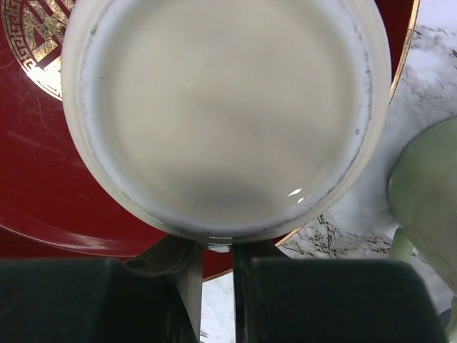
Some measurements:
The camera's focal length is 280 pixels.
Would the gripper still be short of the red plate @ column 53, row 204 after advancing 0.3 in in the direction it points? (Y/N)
Y
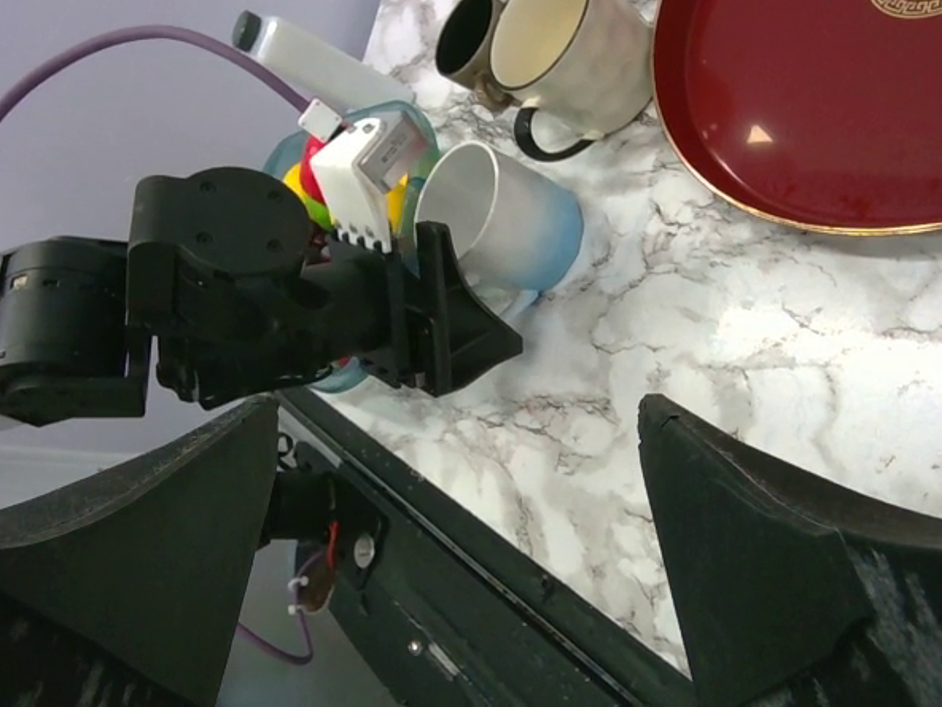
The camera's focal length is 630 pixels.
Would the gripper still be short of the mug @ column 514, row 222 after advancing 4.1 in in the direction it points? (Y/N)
Y
